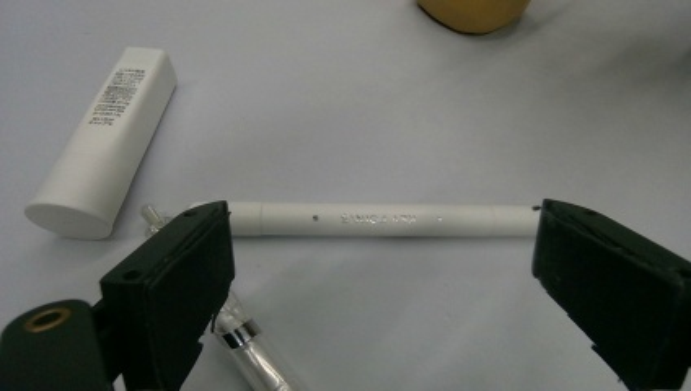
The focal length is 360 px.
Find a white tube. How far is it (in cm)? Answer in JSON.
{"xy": [72, 207], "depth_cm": 11.4}
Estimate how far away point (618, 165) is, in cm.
17.6
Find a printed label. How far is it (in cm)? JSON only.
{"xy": [113, 101], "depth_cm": 14.1}
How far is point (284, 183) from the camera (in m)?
0.153
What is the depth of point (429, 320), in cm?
12.7
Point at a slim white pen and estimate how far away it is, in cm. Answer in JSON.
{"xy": [259, 219], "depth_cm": 13.7}
